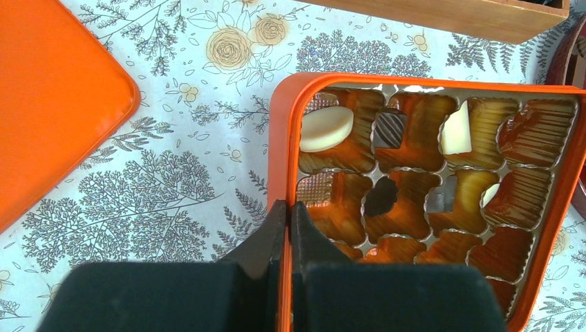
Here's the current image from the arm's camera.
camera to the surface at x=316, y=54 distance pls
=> Depth: 26.8 cm.
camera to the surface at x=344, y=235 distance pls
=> Depth: 18.9 cm.
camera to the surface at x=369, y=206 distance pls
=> Depth: 19.5 cm.
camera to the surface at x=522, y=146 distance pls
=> Depth: 19.3 cm.
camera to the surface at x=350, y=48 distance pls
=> Depth: 27.2 cm.
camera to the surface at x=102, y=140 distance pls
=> Depth: 24.0 cm.
